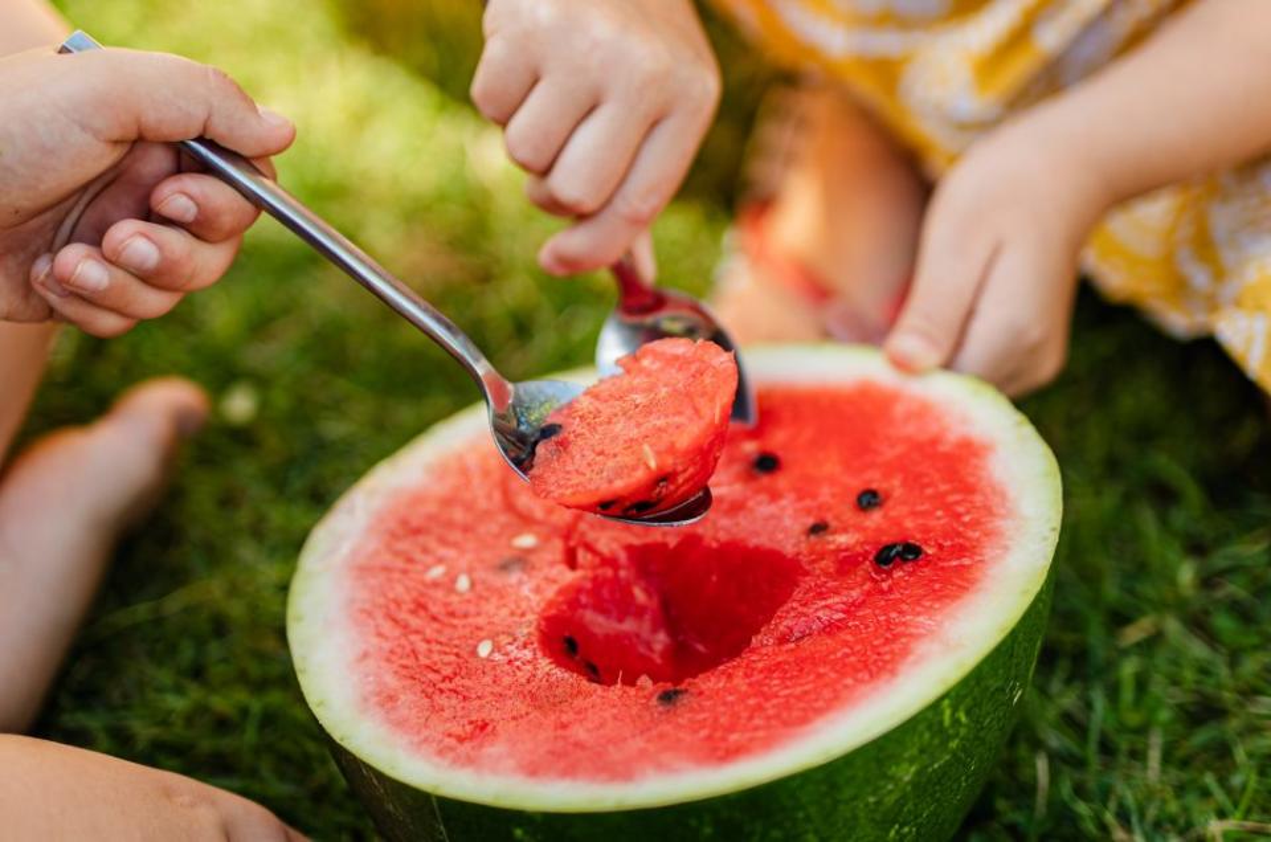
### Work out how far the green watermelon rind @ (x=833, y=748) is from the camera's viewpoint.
45.9cm.

